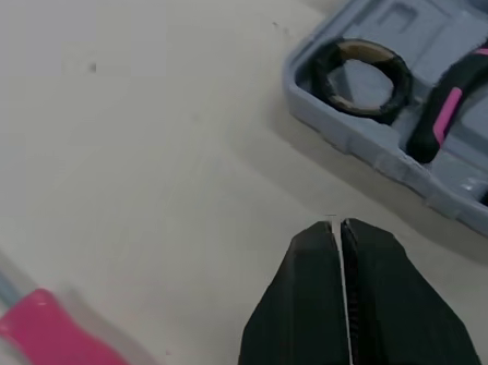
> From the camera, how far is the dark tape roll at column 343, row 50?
Estimated at 18.0 centimeters.
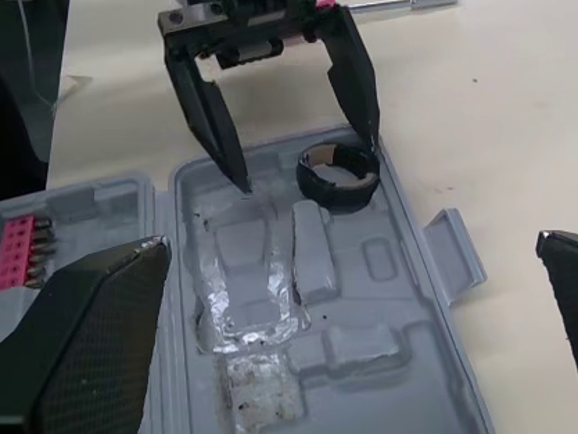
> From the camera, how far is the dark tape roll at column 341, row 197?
Estimated at 27.9 centimeters.
